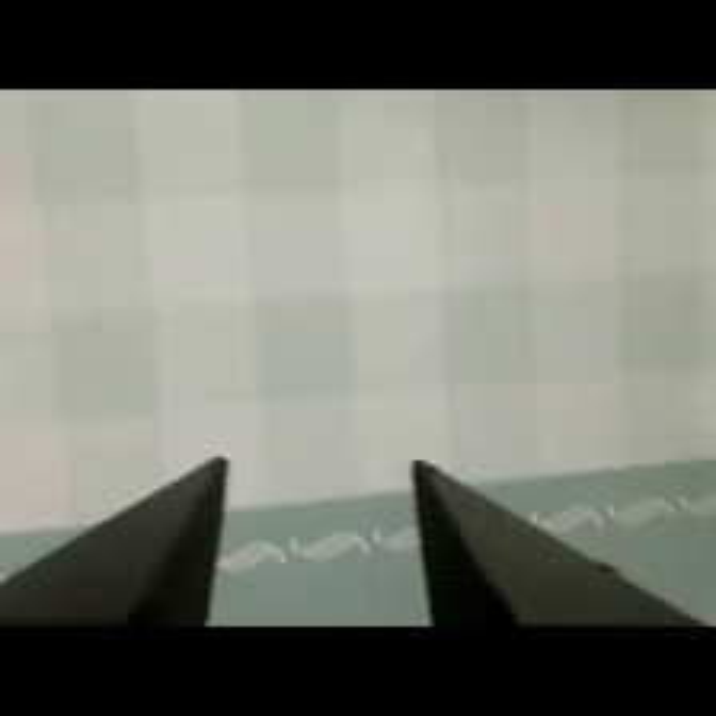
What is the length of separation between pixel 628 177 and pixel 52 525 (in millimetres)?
279

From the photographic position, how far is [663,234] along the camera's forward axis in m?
0.333

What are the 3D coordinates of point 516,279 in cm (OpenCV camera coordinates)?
(7.7, -3.8, 32.5)

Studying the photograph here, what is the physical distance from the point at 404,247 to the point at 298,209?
0.151 ft

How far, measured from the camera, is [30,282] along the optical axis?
0.297 m

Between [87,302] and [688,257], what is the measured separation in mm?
255

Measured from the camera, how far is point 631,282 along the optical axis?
0.333 m

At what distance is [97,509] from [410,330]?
146 millimetres

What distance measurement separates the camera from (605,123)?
0.326 m

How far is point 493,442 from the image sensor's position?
32.7 centimetres

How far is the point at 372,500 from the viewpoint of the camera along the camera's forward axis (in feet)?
1.052

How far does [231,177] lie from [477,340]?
0.398 ft

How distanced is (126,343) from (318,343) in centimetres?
7.6

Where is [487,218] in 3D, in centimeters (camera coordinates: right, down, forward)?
(6.4, -6.4, 32.2)

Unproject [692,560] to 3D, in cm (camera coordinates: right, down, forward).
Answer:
(15.9, 8.5, 34.1)

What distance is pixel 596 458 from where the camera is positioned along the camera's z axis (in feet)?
1.096

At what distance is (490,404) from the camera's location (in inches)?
12.84

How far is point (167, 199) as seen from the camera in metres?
0.303
